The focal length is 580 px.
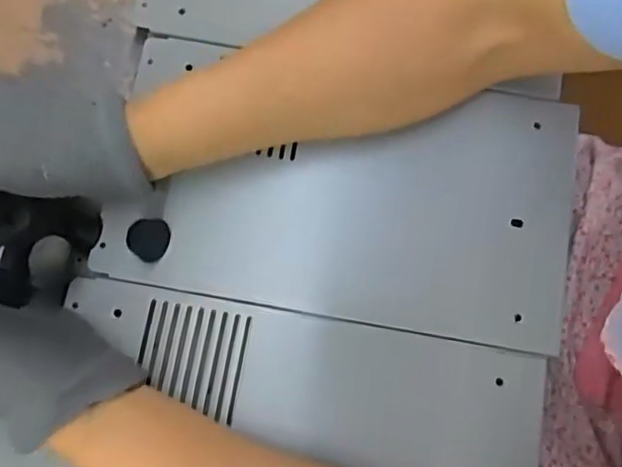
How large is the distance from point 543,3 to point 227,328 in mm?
236

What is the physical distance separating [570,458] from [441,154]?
23.7 cm

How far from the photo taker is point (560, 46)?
0.30m

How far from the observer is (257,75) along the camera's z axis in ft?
0.96

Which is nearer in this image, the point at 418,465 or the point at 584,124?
the point at 418,465

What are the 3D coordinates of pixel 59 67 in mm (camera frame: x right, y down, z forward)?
(-161, -106, 372)

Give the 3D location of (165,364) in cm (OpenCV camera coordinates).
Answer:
(-8.0, 7.2, 31.9)

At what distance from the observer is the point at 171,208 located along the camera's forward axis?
340 millimetres

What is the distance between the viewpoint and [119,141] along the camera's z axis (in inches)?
11.39

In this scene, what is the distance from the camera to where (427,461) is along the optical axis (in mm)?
489

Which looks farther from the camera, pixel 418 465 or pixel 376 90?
pixel 418 465

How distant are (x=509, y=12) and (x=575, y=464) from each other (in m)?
0.31

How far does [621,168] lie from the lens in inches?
20.00

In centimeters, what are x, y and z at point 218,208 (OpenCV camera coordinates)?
(-5.5, -1.5, 34.9)

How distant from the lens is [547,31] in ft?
0.96

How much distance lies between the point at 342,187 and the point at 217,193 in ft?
0.25

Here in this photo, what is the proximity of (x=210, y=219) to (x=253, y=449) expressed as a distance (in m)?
0.13

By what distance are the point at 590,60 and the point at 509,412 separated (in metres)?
0.32

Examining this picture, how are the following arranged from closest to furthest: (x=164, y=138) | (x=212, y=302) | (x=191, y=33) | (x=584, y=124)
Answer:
1. (x=164, y=138)
2. (x=212, y=302)
3. (x=191, y=33)
4. (x=584, y=124)

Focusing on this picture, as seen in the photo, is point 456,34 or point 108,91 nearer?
point 456,34

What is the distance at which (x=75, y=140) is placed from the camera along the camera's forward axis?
281 millimetres

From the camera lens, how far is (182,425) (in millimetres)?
281

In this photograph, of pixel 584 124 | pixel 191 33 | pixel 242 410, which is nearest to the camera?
pixel 191 33
